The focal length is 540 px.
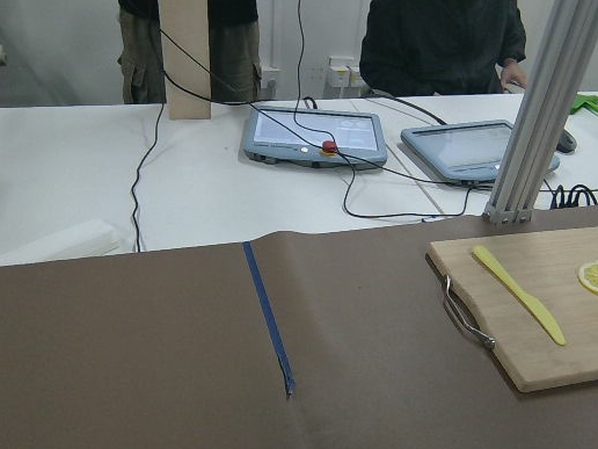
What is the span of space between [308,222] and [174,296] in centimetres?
37.0

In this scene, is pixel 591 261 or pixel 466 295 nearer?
pixel 466 295

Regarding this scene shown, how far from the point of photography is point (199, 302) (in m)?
0.623

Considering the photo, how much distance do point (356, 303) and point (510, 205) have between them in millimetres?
299

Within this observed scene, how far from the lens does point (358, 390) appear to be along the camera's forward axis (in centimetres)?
53.7

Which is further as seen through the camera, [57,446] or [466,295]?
[466,295]

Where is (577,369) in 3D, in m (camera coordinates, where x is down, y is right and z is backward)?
(0.153, 0.294, -0.552)

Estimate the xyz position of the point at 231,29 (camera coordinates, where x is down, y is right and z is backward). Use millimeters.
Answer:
(-542, -188, -1522)

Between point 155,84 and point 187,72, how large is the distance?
0.383m

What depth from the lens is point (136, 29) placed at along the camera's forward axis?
1480mm

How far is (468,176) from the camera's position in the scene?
1.067 m

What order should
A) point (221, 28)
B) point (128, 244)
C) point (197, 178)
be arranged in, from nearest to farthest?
point (128, 244)
point (197, 178)
point (221, 28)

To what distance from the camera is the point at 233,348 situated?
570 mm

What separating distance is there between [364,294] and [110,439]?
31.8 centimetres

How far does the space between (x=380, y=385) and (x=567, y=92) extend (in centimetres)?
44.5

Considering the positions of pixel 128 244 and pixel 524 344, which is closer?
pixel 524 344

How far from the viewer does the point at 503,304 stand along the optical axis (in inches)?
24.61

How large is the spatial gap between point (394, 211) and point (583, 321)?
0.436 meters

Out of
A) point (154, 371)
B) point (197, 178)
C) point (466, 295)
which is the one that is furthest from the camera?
point (197, 178)

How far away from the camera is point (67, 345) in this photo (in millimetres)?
561

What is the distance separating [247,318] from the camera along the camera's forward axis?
607 millimetres

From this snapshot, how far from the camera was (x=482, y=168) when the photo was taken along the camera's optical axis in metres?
1.096

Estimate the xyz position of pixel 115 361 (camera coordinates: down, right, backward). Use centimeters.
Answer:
(13.8, -18.4, -54.8)
